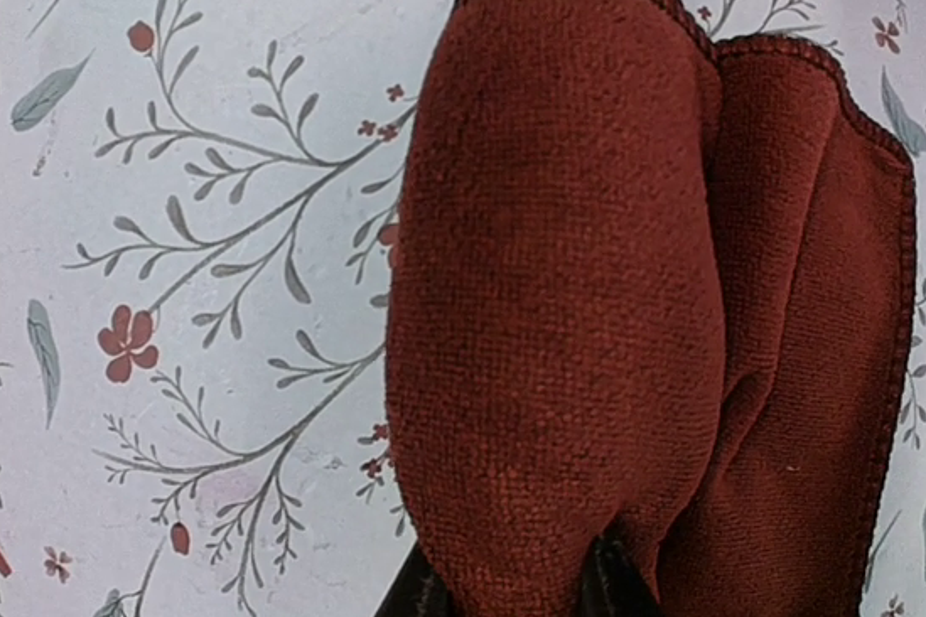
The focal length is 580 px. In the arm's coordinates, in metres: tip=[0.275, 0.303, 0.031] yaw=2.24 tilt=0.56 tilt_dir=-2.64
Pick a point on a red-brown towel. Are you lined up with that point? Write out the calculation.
Red-brown towel: pixel (655, 270)
Spot straight below the gripper: (518, 543)
Gap right in the image ≈ 0.018 m
Gap up in the image ≈ 0.047 m
Image right, in the arm's axes = (cos(yaw), sin(yaw)) = (cos(2.24), sin(2.24)) = (-0.620, 0.784)
Image up, in the arm's axes = (-sin(yaw), cos(yaw)) = (-0.784, -0.620)
Move = gap right × image right + gap up × image up = 0.018 × (-0.620, 0.784) + 0.047 × (-0.784, -0.620) = (-0.048, -0.015) m
New position = tip + move = (0.275, 0.303) + (-0.048, -0.015) = (0.227, 0.288) m
Distance to move = √((-0.048)² + (-0.015)²) = 0.050 m
Lined up (within 0.02 m)? 0.050 ≥ 0.02, so no
